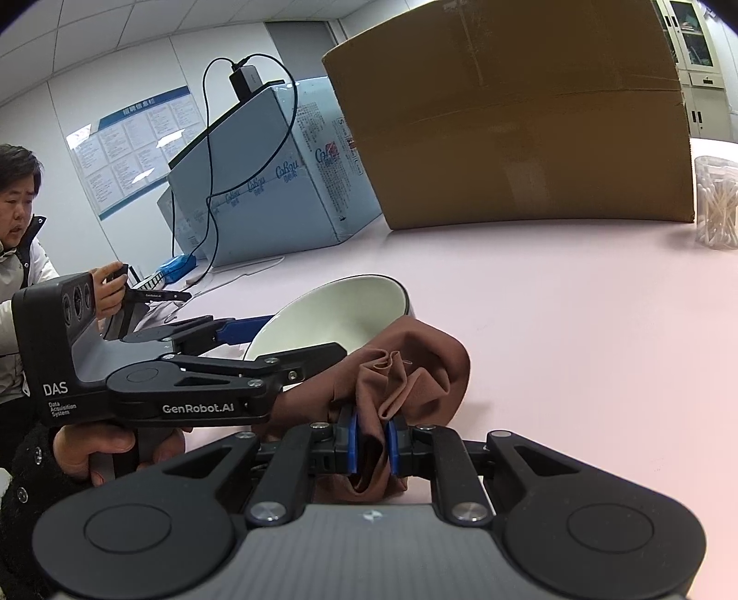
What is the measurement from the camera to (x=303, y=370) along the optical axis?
18.3cm

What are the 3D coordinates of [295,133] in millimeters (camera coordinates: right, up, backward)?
(-107, 282, -432)

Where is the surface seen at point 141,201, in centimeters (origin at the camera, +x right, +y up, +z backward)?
(-161.9, 90.4, -193.0)

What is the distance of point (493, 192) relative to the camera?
0.361 meters

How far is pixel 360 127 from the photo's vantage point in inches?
15.59

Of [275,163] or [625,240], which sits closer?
[625,240]

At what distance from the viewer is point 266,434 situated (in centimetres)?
15.8

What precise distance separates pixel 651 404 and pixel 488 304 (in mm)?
148

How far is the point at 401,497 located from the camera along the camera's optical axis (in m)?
0.131

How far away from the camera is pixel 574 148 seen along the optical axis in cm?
26.9

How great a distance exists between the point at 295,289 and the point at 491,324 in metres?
0.275

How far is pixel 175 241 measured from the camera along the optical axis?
102.6 centimetres

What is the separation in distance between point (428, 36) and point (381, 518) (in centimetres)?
41.5

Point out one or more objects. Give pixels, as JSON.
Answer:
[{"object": "brown cloth", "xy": [411, 369]}]

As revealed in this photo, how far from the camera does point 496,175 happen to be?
343 millimetres

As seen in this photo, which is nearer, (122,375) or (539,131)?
(122,375)

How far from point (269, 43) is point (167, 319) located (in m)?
3.552

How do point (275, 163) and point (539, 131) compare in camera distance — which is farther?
point (275, 163)
